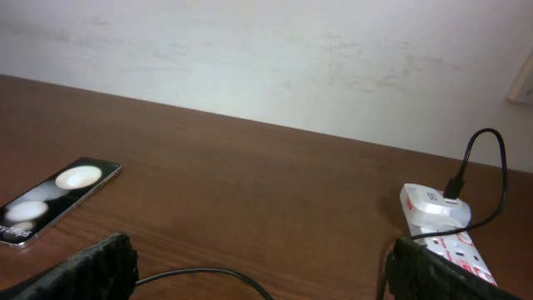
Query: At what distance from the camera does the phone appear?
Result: The phone has a depth from the camera of 0.316 metres.
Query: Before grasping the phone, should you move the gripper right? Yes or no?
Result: No
